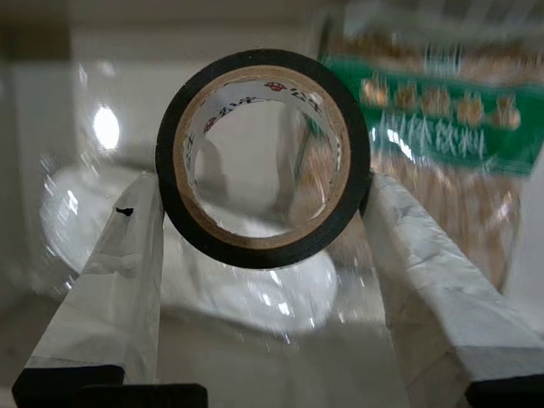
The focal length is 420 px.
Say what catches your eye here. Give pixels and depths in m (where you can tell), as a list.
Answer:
- small black tape roll (263,253)
- green label (441,136): 0.338 m

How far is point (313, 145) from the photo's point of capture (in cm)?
34.8

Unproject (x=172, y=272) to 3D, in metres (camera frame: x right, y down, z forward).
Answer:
(-0.087, 0.060, 0.355)

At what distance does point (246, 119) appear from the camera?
0.385m

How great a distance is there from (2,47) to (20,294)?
23.8 centimetres

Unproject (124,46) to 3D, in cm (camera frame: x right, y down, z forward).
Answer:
(-13.6, -14.6, 37.3)

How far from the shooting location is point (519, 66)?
339mm

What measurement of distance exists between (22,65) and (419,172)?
0.374 metres

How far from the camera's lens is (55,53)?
376 millimetres

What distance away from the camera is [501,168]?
1.134 feet

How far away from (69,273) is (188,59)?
237 mm

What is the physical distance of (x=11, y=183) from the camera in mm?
384

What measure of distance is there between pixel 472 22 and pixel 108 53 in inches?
11.65

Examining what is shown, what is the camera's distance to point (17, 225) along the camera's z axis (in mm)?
385

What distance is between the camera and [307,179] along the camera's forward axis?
0.352 meters
